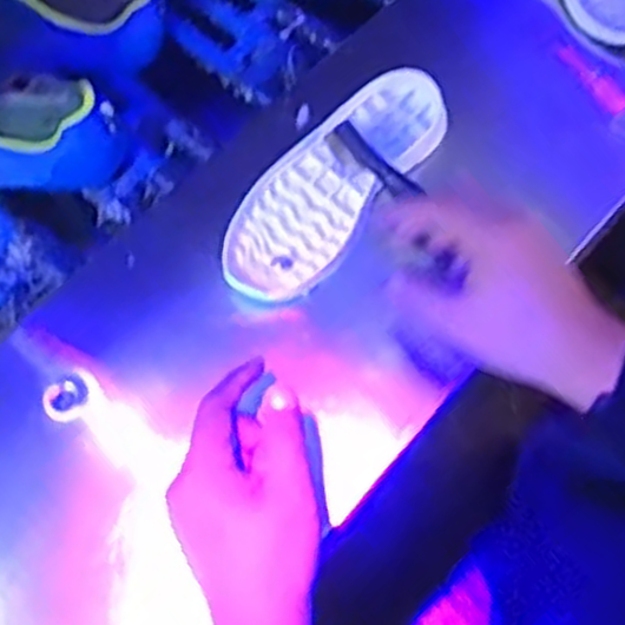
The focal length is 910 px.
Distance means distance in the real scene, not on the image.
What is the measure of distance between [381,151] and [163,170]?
17.4 cm

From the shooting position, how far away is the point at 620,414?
1.600 feet

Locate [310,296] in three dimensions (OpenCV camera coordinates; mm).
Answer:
(0, -12, 618)

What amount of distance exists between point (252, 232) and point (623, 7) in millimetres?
344

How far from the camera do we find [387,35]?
2.315 ft

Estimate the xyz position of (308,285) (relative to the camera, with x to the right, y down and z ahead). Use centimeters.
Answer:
(-0.2, -1.9, 61.5)

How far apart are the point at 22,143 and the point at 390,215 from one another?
263 mm

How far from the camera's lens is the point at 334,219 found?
0.632 metres

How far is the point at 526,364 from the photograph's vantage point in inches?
20.36

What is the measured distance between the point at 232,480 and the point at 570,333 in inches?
8.03

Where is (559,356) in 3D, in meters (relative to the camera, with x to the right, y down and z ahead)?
(0.140, 0.025, 0.511)

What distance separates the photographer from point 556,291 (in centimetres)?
53.1

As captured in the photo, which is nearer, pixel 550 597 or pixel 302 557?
pixel 302 557

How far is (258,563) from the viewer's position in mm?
489

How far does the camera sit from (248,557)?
1.608 ft

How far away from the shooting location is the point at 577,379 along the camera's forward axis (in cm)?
50.5

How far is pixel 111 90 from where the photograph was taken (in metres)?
0.736

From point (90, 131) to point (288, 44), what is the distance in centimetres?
18.7

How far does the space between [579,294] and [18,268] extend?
1.321 feet
